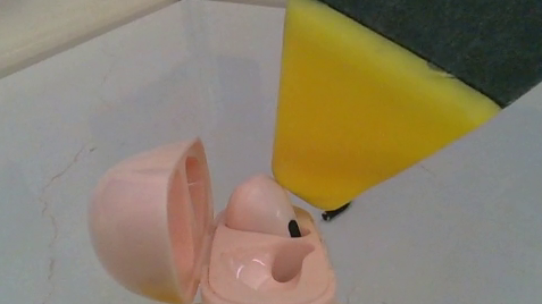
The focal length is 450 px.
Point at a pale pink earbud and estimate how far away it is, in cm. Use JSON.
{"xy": [259, 204], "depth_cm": 8.3}
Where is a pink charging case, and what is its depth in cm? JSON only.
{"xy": [267, 284], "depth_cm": 6.8}
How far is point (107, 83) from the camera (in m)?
0.49
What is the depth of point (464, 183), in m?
0.31
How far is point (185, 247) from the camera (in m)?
0.07
